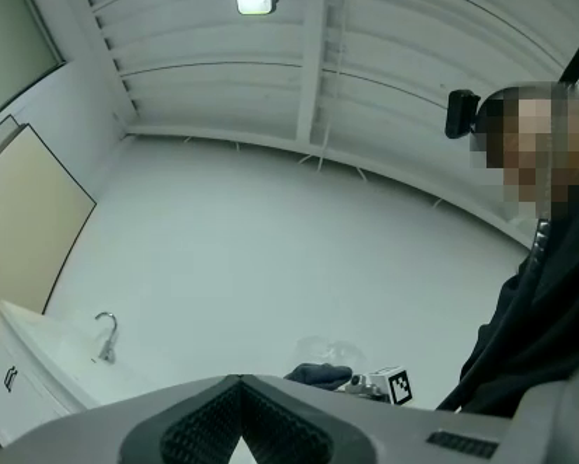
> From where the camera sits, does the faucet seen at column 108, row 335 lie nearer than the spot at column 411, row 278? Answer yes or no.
yes
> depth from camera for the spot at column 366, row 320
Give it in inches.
about 46 in
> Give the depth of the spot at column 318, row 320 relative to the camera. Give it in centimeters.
about 114 cm
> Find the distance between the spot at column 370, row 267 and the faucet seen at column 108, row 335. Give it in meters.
about 1.76 m
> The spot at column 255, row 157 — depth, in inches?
about 78 in
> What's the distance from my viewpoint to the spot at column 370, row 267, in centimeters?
about 140 cm
